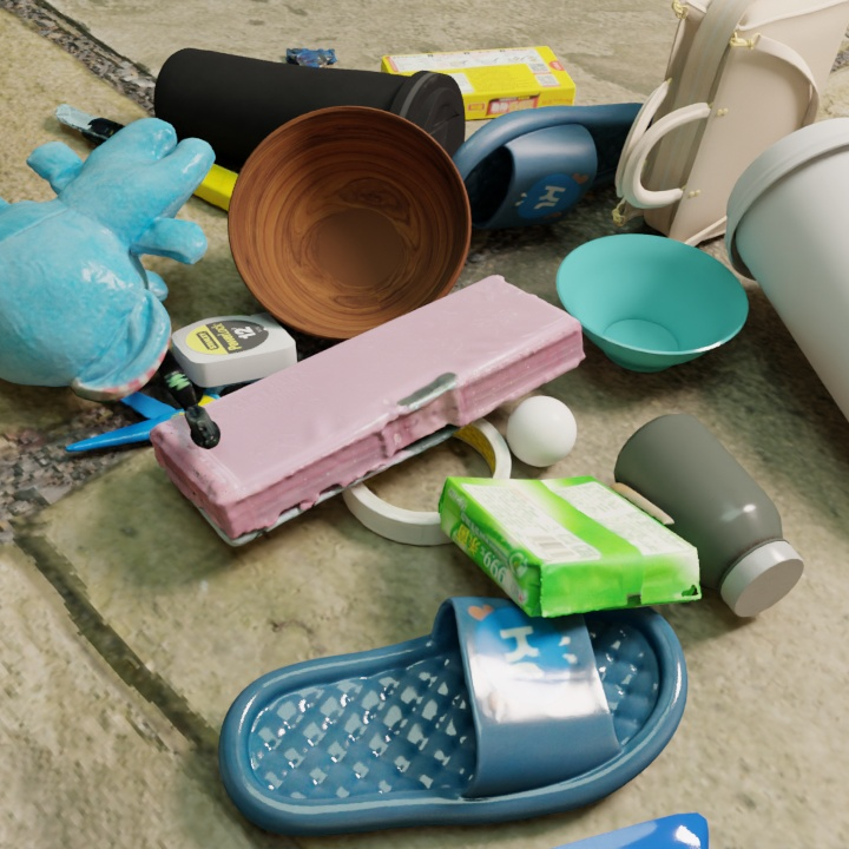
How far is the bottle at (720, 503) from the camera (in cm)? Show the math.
Edges: (641, 426), (782, 598)
Actual size across the view ≈ 11.8 cm
Size in the image = √((782 - 641)² + (598 - 426)²) = 222 px
Focal length ≈ 1080 px
Distance = focal length · actual size / size in the image = 1080 · 11.8 / 222 = 57.4 cm
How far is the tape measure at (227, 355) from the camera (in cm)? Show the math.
Edges: (176, 359), (294, 339)
Actual size across the view ≈ 7.1 cm
Size in the image = √((294 - 176)² + (359 - 339)²) = 120 px
Distance = focal length · actual size / size in the image = 1080 · 7.1 / 120 = 63.9 cm
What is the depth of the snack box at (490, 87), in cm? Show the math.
Edges: (381, 70), (558, 59)
Actual size across the view ≈ 14.9 cm
Size in the image = √((558 - 381)² + (70 - 59)²) = 177 px
Distance = focal length · actual size / size in the image = 1080 · 14.9 / 177 = 90.9 cm
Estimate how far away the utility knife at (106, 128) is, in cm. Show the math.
Edges: (55, 114), (232, 192)
Actual size across the view ≈ 14.2 cm
Size in the image = √((232 - 55)² + (192 - 114)²) = 193 px
Distance = focal length · actual size / size in the image = 1080 · 14.2 / 193 = 79.5 cm
